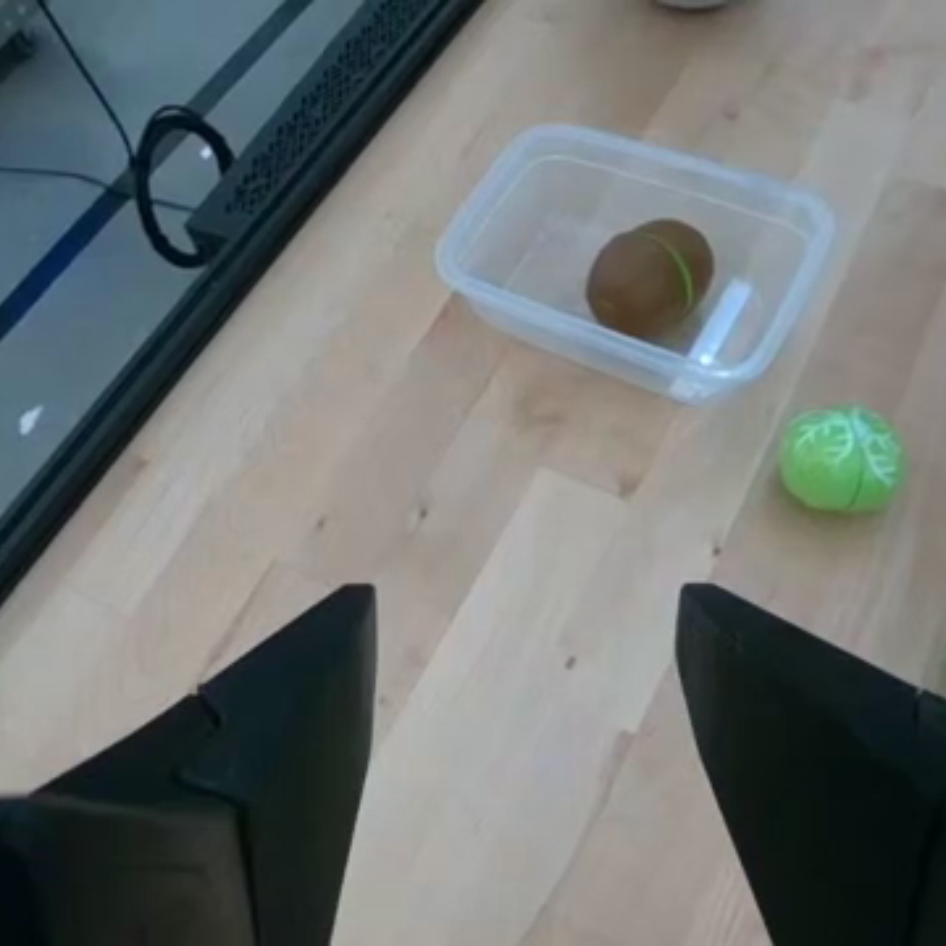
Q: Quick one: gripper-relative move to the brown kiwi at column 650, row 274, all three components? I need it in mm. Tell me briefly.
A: The fingertips need to go 81 mm right, 10 mm up and 318 mm forward.
